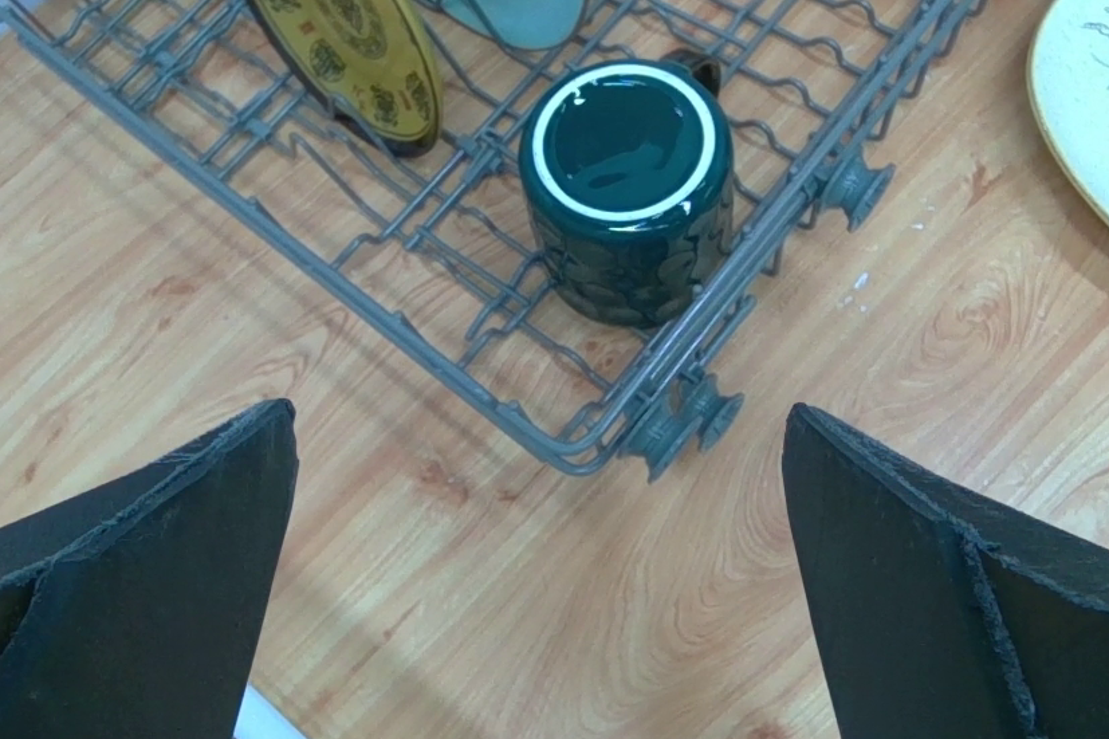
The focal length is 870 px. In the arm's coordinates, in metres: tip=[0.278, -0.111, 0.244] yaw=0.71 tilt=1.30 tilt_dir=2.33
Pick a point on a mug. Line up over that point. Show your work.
Mug: pixel (626, 184)
Spot straight below the gripper: (654, 594)
Gap right in the image ≈ 0.003 m
Gap up in the image ≈ 0.139 m
Image right, in the arm's axes = (cos(yaw), sin(yaw)) = (cos(0.71), sin(0.71)) = (0.758, 0.652)
Image up, in the arm's axes = (-sin(yaw), cos(yaw)) = (-0.652, 0.758)
Move = gap right × image right + gap up × image up = 0.003 × (0.758, 0.652) + 0.139 × (-0.652, 0.758) = (-0.088, 0.107) m
Goal = tip + move = (0.278, -0.111) + (-0.088, 0.107) = (0.190, -0.004) m
Length of the move = √((-0.088)² + 0.107²) = 0.139 m
Lined up already (within 0.02 m)? 0.139 ≥ 0.02, so no
